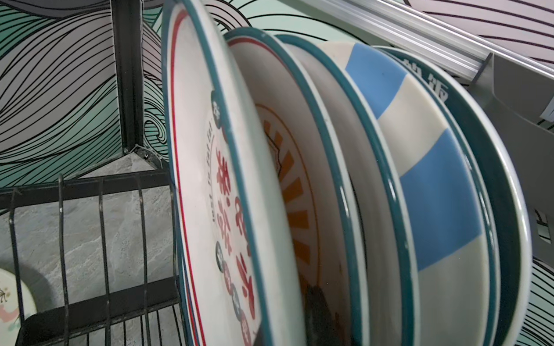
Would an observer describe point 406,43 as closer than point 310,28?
Yes

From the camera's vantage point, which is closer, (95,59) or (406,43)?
(406,43)

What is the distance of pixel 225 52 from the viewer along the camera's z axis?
76 mm

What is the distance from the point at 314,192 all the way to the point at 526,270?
92mm

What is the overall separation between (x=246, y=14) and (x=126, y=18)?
23.2cm

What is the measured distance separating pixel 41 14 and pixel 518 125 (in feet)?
1.758

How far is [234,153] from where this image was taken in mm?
66

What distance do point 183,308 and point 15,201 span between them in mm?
192

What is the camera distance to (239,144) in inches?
2.58

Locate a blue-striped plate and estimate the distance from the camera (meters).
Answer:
(431, 170), 0.121 meters

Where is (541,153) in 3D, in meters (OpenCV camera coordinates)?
(0.126, -0.009, 0.133)

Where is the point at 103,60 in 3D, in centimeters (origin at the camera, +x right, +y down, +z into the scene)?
(-29.0, -17.9, 49.6)

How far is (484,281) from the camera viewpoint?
0.111 m

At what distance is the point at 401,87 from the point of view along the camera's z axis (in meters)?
0.128

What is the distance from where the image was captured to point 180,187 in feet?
0.673

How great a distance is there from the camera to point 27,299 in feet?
1.248

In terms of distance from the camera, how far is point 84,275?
0.427 metres

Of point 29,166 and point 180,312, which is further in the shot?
point 29,166

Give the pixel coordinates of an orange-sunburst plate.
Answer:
(295, 193)
